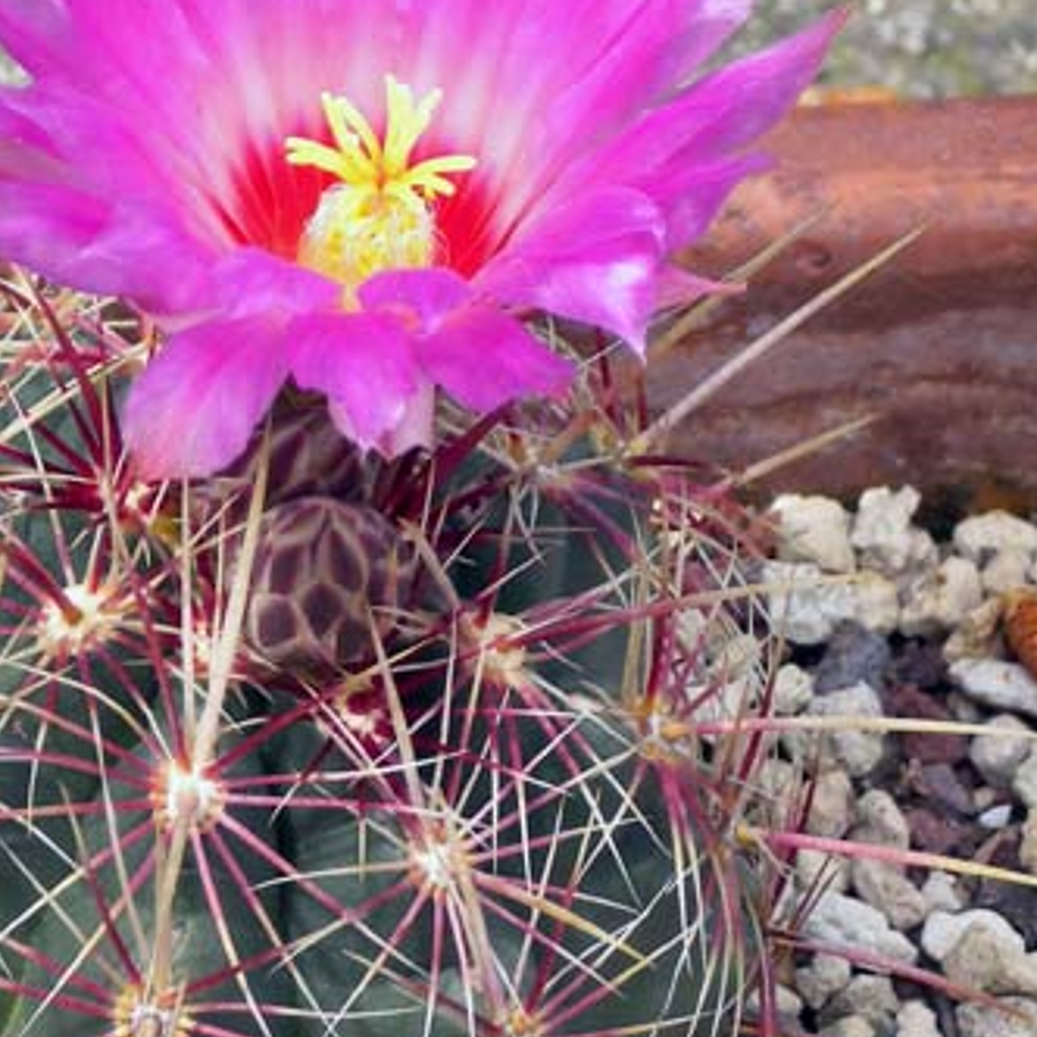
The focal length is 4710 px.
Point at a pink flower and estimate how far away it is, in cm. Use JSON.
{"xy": [363, 70], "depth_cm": 29.9}
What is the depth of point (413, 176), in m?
0.293
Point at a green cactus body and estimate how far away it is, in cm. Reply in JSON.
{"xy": [170, 891], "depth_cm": 28.9}
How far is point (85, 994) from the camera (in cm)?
30.1
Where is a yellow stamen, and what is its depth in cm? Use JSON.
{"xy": [373, 188], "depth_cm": 29.5}
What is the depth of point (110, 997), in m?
0.297
